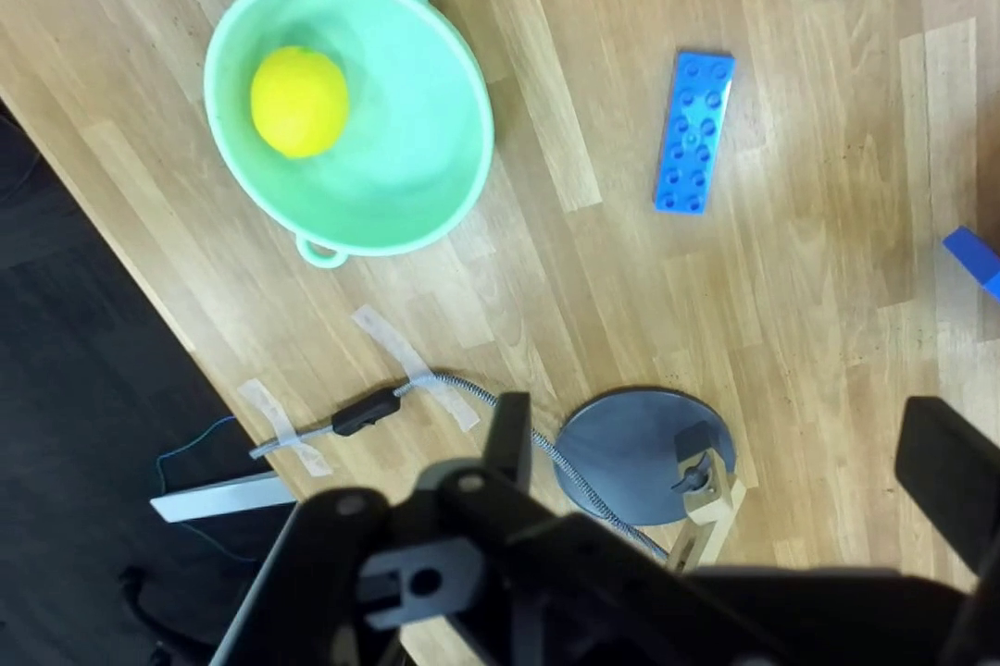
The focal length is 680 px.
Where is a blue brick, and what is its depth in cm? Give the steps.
Position in the image: (701, 86)
Opposite edges: (680, 213), (707, 54)
Apparent size = √((707 − 680)² + (213 − 54)²) = 161 px
Real size ≈ 9.5 cm
Depth = focal length × real size / apparent size = 680 × 9.5 / 161 = 40.1 cm
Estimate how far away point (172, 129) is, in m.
0.43
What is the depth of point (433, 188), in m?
0.42
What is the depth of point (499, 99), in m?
0.41
